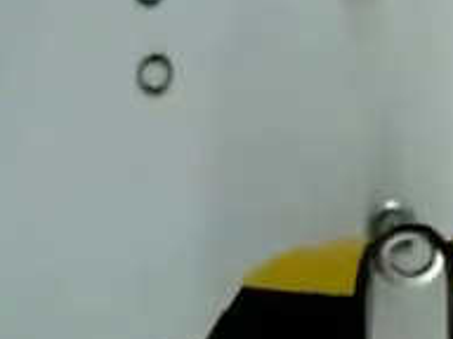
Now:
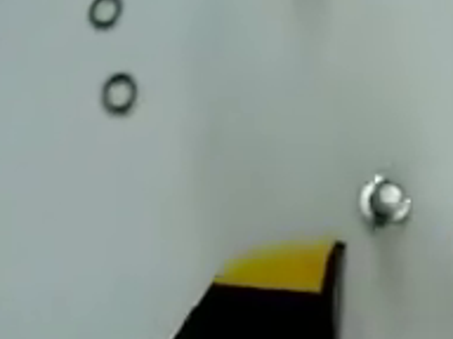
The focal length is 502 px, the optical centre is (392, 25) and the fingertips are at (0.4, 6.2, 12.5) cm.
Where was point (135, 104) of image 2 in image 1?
[170, 88]
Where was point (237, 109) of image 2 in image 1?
[270, 109]
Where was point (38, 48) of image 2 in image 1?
[79, 13]
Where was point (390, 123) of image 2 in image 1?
[419, 141]
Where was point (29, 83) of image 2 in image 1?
[65, 47]
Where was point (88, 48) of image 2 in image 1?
[129, 22]
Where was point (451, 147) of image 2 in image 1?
out of view
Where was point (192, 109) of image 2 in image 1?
[224, 101]
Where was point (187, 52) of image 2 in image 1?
[227, 43]
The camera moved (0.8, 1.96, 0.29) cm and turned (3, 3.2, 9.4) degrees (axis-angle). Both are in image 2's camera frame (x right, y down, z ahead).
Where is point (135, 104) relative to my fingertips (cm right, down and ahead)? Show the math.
Match in image 1: (170, 88)
Lens distortion: large, but it has little effect on this depth
Corrected for the turn = (170, 88) rotated by (-3, -3.2, -9.4) degrees = (149, 156)
Disparity in y = 156 - 104 = 52 px
Pixels from centre = 156 - 25 = 131 px
Depth = (focal length × move down - pixels from centre × move ahead) / disparity = (502 × 1.96 - 131 × 0.29) / 52 = (983.92 - 37.99) / 52 = 945.93 / 52 = 18.2 cm
Right of the camera ≈ -10.4 cm
Down from the camera ≈ 3.2 cm
Offset = (right, down, depth) - fingertips = (-10.4, 3.2, 18.2) - (0.4, 6.2, 12.5) = (-10.8, -3.0, 5.7) cm
If I closed now, would that point be between the fingertips? no
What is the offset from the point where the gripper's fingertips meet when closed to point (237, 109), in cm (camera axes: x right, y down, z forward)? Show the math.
Match in image 1: (270, 109)
Lens distortion: small
Corrected for the turn = (270, 109) rotated by (-3, -3.2, -9.4) degrees = (256, 159)
Disparity in y = 159 - 109 = 50 px
Pixels from centre = 159 - 25 = 134 px
Depth = (focal length × move down - pixels from centre × move ahead) / disparity = (502 × 1.96 - 134 × 0.29) / 50 = (983.92 - 38.86) / 50 = 945.06 / 50 = 18.9 cm
Right of the camera ≈ -6.1 cm
Down from the camera ≈ 3.3 cm
Offset = (right, down, depth) - fingertips = (-6.1, 3.3, 18.9) - (0.4, 6.2, 12.5) = (-6.5, -2.9, 6.4) cm
If I closed now, would that point be between the fingertips? no
